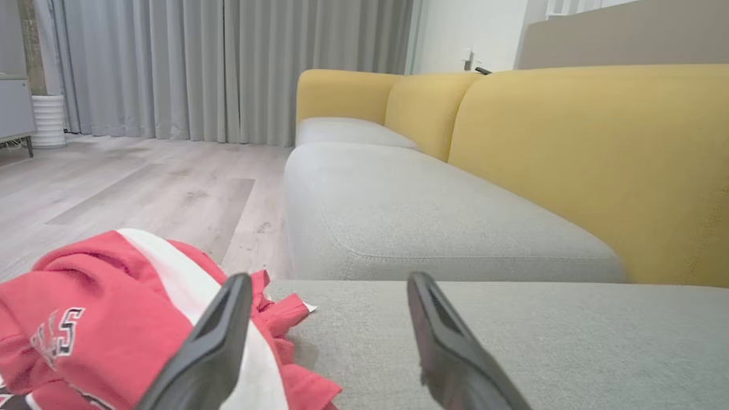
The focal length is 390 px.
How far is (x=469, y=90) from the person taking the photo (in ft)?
5.302

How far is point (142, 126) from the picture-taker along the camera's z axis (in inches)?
131.96

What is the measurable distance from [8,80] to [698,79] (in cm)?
294.7

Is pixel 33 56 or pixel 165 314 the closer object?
pixel 165 314

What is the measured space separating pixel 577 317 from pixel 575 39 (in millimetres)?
1412

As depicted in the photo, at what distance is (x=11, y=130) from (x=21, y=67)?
813mm

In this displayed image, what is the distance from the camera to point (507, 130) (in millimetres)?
1267

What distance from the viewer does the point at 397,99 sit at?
2.523 meters

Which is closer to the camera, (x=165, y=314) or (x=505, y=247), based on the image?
(x=165, y=314)

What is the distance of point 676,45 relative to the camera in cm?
109.9

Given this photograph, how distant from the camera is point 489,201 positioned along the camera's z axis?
0.851 m

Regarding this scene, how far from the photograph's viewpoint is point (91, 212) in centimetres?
150.2

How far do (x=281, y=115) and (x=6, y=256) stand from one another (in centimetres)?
265.7

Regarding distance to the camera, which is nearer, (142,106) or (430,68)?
(430,68)

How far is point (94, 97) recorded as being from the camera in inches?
125.94

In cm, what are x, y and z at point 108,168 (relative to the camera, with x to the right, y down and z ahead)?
(-154.6, -23.0, 224.4)

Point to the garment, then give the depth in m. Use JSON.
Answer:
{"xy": [81, 348], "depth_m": 0.129}

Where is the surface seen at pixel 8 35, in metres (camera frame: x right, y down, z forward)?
(-2.394, -1.163, 2.467)
